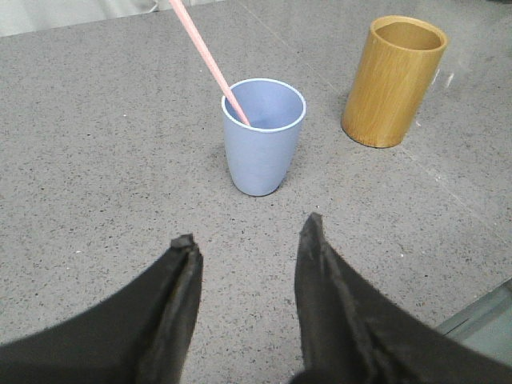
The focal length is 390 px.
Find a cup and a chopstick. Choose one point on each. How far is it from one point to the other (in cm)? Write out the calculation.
Cup: at (262, 135), depth: about 33.9 cm
Chopstick: at (207, 56), depth: about 33.4 cm
Gap across the image: about 8.2 cm
Depth gap = 33.9 - 33.4 = 0.5 cm
Straight-line distance = sqrt(gap across the image^2 + depth gap^2) = sqrt(8.2^2 + 0.5^2) = 8.2 cm
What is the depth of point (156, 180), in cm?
43.0
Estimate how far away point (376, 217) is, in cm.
41.4
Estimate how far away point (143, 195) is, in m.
0.41
